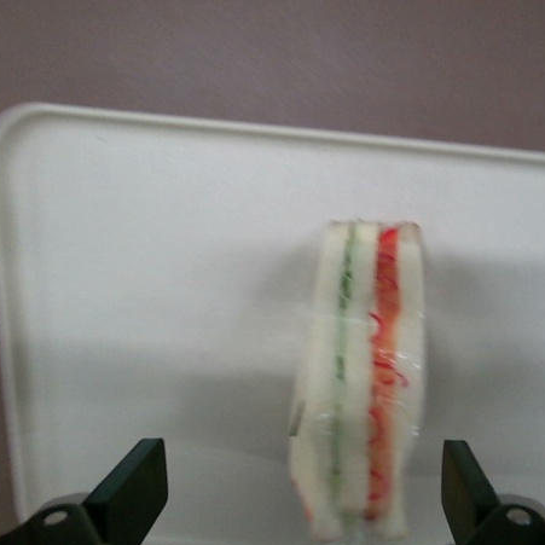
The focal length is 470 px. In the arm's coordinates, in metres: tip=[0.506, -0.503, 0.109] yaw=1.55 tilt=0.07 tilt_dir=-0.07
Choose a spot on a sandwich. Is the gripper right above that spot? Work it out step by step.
Sandwich: pixel (363, 400)
Spot straight below the gripper: (312, 411)
Offset right in the picture ≈ 0.021 m
Offset up in the picture ≈ 0.004 m
Picture right, in the arm's axes = (cos(yaw), sin(yaw)) = (cos(1.55), sin(1.55)) = (0.021, 1.000)
Picture up, in the arm's axes = (-sin(yaw), cos(yaw)) = (-1.000, 0.021)
Move = offset right · picture right + offset up · picture up = 0.021 · (0.021, 1.000) + 0.004 · (-1.000, 0.021) = (-0.004, 0.021) m
New position = tip + move = (0.506, -0.503) + (-0.004, 0.021) = (0.502, -0.482) m
Length of the move = √((-0.004)² + 0.021²) = 0.021 m
Lined up (within 0.02 m)? 0.021 ≥ 0.02, so no
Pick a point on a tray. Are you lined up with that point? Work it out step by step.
Tray: pixel (134, 265)
Spot straight below the gripper: (312, 411)
Offset right in the picture ≈ -0.099 m
Offset up in the picture ≈ 0.047 m
Picture right, in the arm's axes = (cos(yaw), sin(yaw)) = (cos(1.55), sin(1.55)) = (0.021, 1.000)
Picture up, in the arm's axes = (-sin(yaw), cos(yaw)) = (-1.000, 0.021)
Move = offset right · picture right + offset up · picture up = -0.099 · (0.021, 1.000) + 0.047 · (-1.000, 0.021) = (-0.049, -0.098) m
New position = tip + move = (0.506, -0.503) + (-0.049, -0.098) = (0.457, -0.601) m
Length of the move = √((-0.049)² + (-0.098)²) = 0.110 m
Lined up (within 0.02 m)? 0.110 ≥ 0.02, so no
